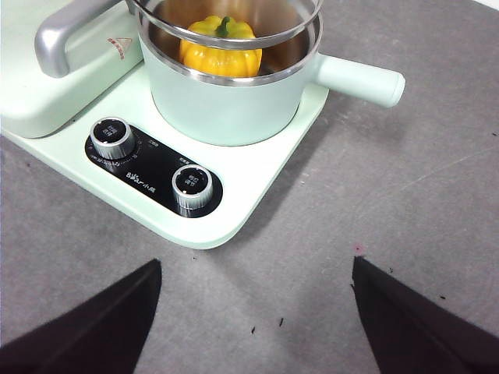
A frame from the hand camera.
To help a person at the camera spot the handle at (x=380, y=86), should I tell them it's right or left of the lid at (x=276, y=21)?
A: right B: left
A: right
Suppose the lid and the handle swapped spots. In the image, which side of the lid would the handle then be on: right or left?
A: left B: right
A: left
